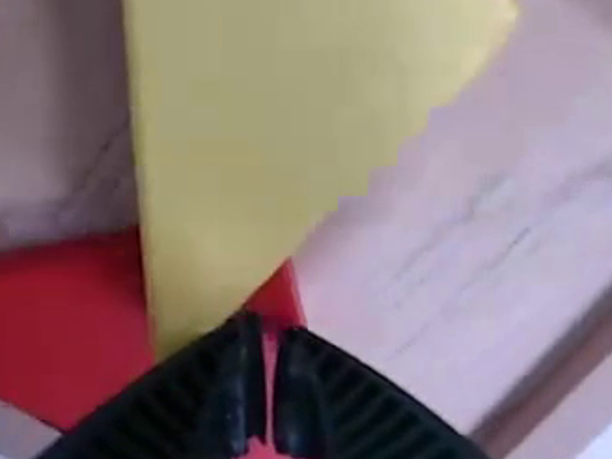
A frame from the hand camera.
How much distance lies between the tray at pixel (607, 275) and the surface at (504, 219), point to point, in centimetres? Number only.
2.0
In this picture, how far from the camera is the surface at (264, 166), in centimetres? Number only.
12.0
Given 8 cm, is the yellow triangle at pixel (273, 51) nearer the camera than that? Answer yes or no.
no
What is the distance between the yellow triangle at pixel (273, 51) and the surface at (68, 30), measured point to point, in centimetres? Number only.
3.1
